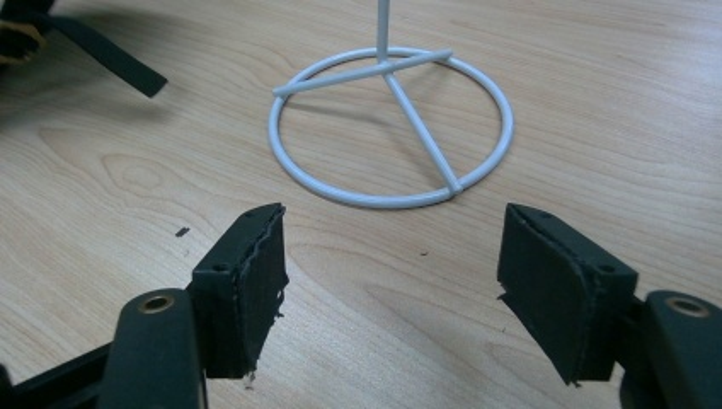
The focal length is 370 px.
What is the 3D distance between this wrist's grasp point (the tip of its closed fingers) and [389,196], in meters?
0.060

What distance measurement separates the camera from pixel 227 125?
215 mm

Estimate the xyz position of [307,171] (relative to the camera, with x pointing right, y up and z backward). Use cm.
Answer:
(-2.7, 1.7, -18.9)

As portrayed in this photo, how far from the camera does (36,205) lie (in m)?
0.183

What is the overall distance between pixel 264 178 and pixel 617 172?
174mm

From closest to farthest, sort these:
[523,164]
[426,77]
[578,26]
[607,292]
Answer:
1. [607,292]
2. [523,164]
3. [426,77]
4. [578,26]

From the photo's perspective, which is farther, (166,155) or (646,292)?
(166,155)

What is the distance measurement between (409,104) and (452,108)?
1.61 inches

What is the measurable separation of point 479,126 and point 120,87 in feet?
0.762

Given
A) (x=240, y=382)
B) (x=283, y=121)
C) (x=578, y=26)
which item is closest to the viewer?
(x=240, y=382)

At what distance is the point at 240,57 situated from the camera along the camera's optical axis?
26.1cm

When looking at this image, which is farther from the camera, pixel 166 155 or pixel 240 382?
pixel 166 155

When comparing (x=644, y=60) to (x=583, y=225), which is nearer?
(x=583, y=225)

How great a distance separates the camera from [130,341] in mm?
55

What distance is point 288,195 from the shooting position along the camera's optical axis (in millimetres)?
179

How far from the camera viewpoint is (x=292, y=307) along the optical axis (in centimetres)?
14.4

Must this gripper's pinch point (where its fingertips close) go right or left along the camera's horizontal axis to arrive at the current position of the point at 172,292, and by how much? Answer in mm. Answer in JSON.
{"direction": "left", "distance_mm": 43}

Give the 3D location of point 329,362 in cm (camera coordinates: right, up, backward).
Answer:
(-1.1, -5.6, -13.1)

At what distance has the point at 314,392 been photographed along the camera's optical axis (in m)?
0.125

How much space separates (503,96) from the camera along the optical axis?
0.692ft

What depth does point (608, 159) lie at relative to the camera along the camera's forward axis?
18.4 centimetres

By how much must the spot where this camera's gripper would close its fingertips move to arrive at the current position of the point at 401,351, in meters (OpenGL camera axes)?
(0.006, -0.046, -0.019)

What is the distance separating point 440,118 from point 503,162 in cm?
4.5

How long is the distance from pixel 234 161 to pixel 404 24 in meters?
0.172

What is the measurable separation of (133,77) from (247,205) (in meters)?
0.112

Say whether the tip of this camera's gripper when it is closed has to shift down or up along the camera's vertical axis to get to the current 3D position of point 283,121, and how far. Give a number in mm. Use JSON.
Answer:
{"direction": "up", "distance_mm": 54}

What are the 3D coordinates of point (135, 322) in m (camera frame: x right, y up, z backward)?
(-0.036, -0.019, -0.060)
